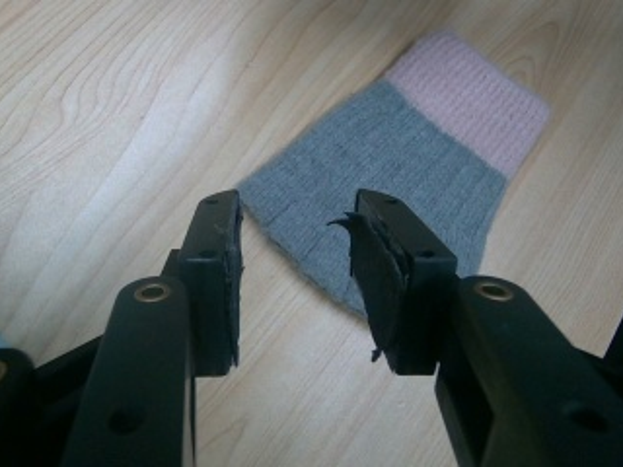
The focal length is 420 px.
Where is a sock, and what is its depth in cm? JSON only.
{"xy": [427, 139], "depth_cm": 21.7}
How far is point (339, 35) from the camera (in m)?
0.236
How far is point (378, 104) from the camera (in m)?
0.218
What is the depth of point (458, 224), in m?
0.209
